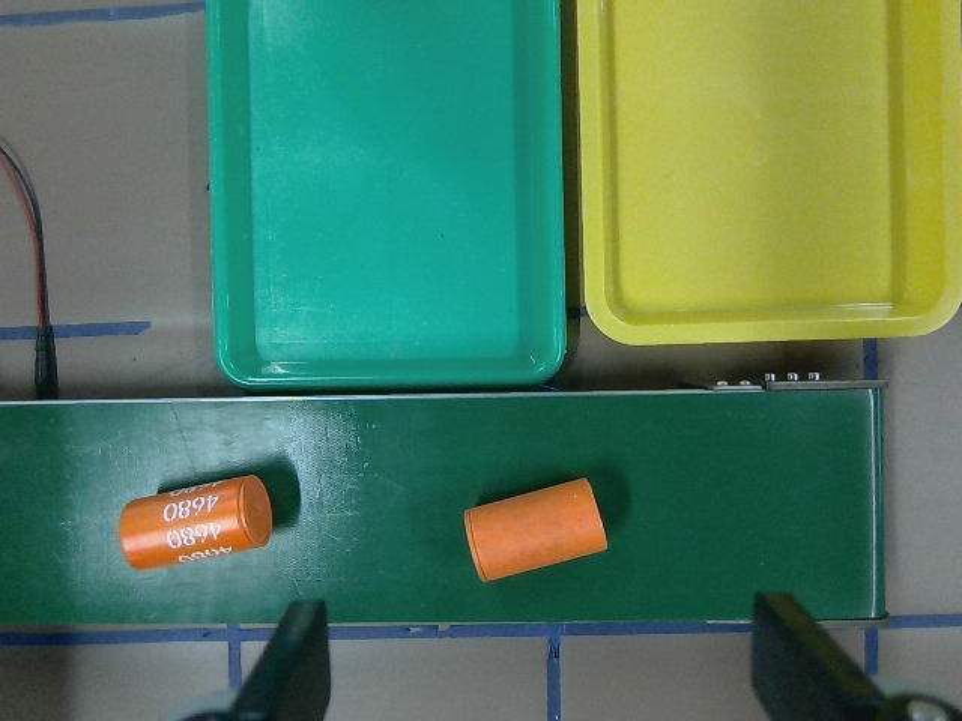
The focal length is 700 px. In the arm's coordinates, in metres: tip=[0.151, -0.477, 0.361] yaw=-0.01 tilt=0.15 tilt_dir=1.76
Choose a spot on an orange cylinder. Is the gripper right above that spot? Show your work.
Orange cylinder: pixel (546, 526)
Spot straight below the gripper: (518, 464)
Offset right in the picture: about 0.016 m
Offset up in the picture: about -0.036 m
Picture right, in the arm's axes = (cos(yaw), sin(yaw)) = (cos(-0.01), sin(-0.01)) = (1.000, -0.010)
Picture up, in the arm's axes = (-sin(yaw), cos(yaw)) = (0.010, 1.000)
Move = offset right * picture right + offset up * picture up = 0.016 * (1.000, -0.010) + (-0.036) * (0.010, 1.000) = (0.016, -0.036) m
Target = tip + move = (0.151, -0.477) + (0.016, -0.036) = (0.167, -0.513) m
Distance to move = sqrt(0.016^2 + (-0.036)^2) = 0.039 m
Lined up (within 0.02 m)? 0.039 >= 0.02, so no
